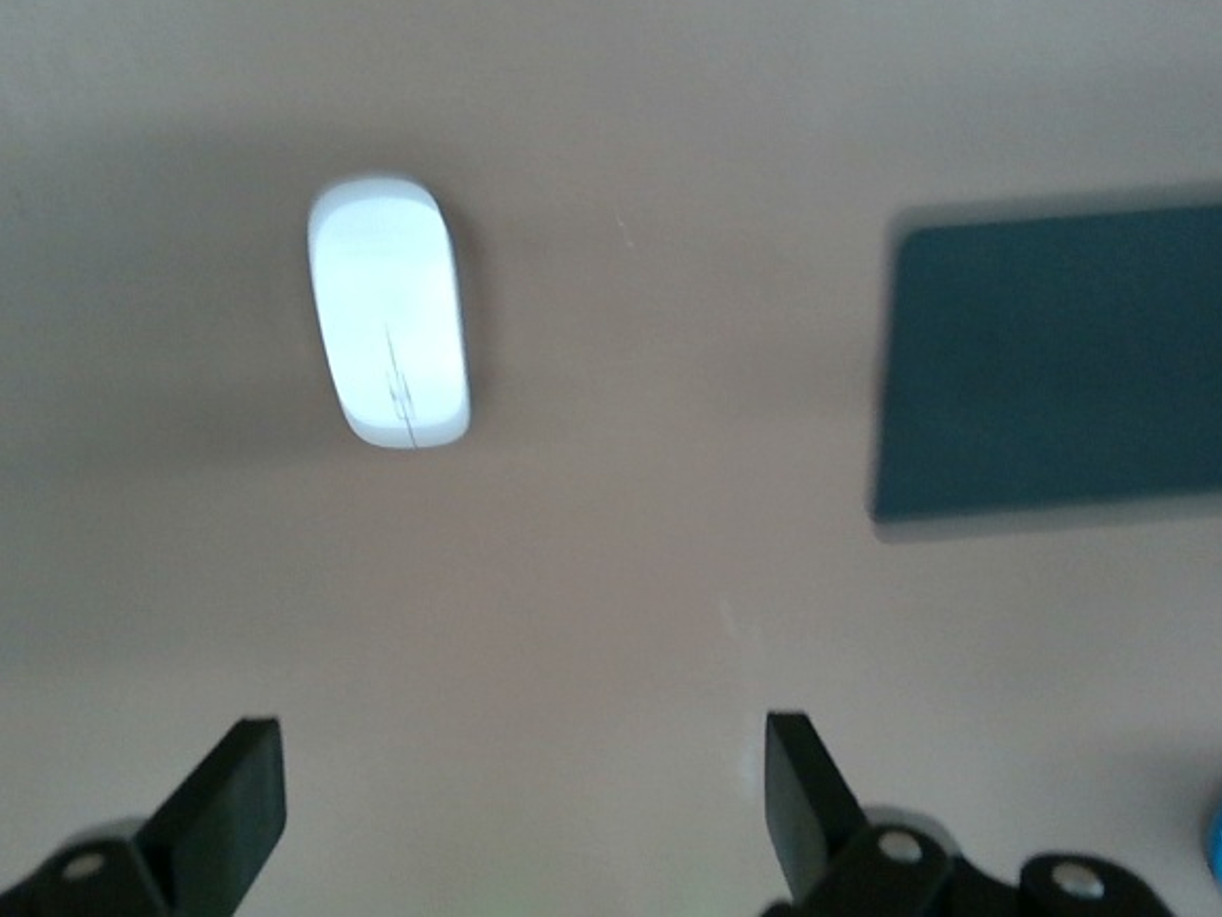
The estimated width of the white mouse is 5.8 cm.
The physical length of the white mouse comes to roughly 11.9 cm.
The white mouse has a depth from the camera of 33.7 cm.
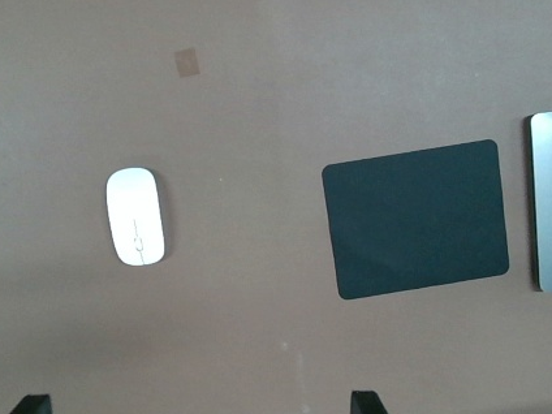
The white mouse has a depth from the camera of 57.6 cm.
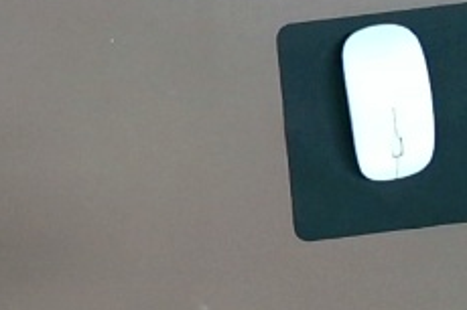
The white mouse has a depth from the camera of 55.0 cm.
